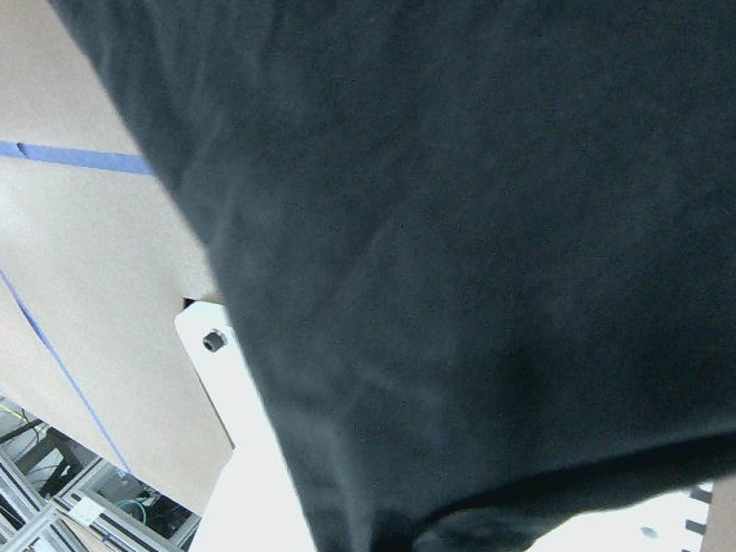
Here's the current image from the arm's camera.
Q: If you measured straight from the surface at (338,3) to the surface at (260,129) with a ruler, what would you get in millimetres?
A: 49
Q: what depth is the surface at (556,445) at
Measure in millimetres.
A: 191
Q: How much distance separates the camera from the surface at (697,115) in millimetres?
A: 141
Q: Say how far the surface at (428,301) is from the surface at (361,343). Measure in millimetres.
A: 32
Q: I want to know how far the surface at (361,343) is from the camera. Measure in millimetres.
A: 208
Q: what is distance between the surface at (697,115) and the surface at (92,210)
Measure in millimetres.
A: 316
